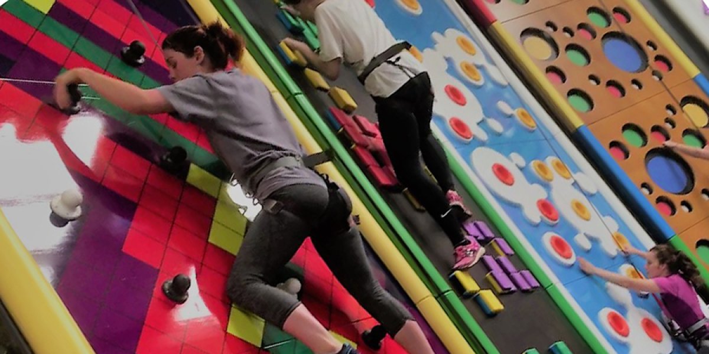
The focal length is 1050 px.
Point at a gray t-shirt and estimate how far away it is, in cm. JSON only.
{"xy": [241, 127], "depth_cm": 351.2}
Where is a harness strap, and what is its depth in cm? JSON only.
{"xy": [383, 59], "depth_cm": 417.7}
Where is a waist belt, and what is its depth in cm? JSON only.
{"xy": [288, 163], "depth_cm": 351.9}
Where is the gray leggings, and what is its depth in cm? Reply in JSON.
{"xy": [327, 243], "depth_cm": 359.6}
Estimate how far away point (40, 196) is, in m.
3.190
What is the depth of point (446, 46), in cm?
520.4
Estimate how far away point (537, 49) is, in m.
5.661
